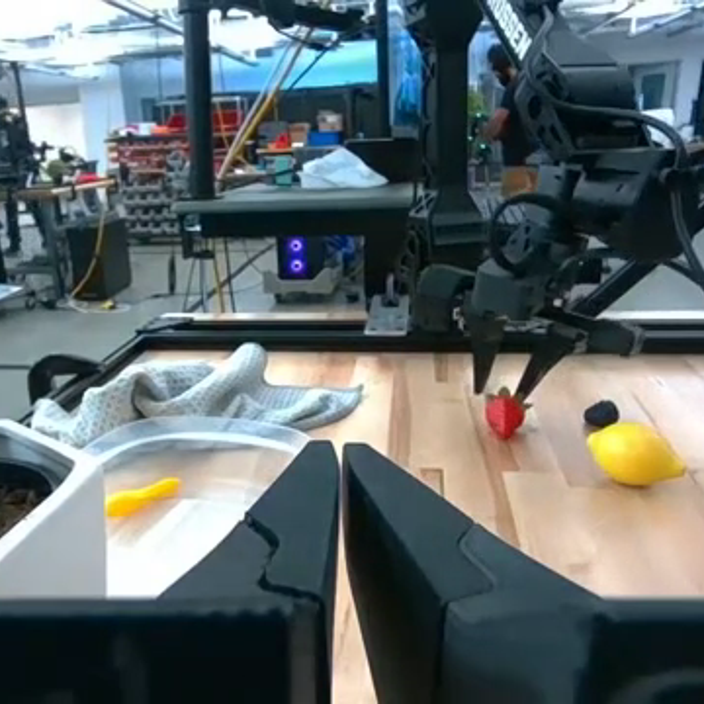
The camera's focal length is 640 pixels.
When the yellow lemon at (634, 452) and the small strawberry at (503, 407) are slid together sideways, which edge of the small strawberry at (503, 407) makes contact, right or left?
right
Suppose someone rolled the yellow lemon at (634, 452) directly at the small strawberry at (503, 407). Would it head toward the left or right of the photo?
left
